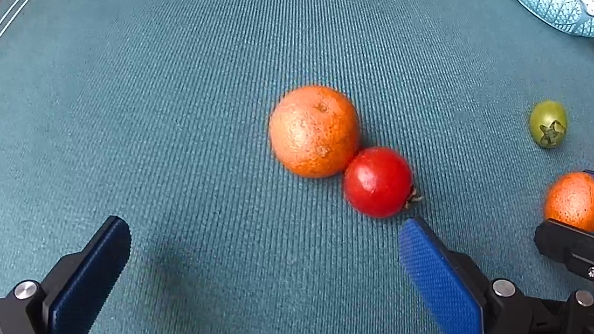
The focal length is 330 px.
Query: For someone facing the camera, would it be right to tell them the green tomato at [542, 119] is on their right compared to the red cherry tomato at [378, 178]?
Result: No.
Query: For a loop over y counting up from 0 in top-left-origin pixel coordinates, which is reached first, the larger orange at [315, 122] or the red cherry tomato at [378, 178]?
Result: The larger orange.
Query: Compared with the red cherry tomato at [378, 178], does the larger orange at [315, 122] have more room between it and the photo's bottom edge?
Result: Yes.
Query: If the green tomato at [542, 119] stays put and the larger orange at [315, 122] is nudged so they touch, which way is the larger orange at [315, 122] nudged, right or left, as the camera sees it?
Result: Right.
